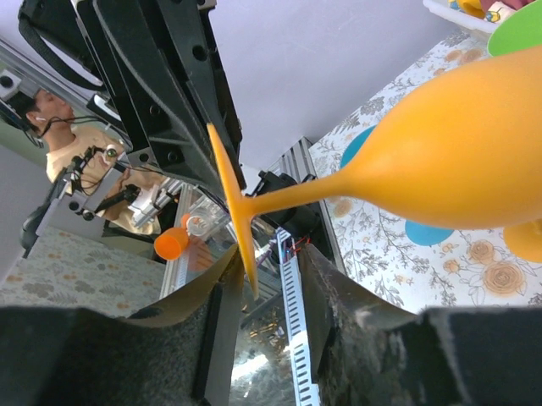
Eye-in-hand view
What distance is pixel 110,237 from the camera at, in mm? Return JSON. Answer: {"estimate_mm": 2424}
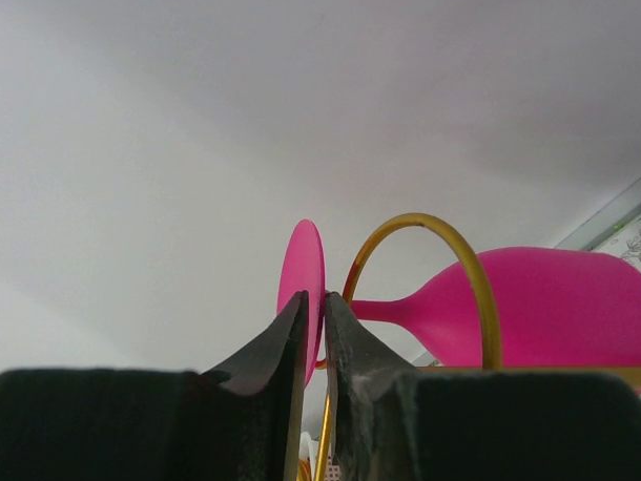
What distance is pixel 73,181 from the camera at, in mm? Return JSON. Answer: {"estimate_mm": 313}
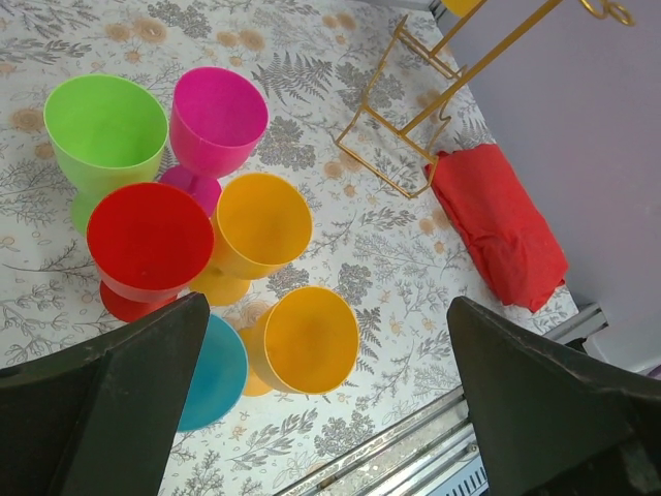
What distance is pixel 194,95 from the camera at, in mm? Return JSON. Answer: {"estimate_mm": 372}
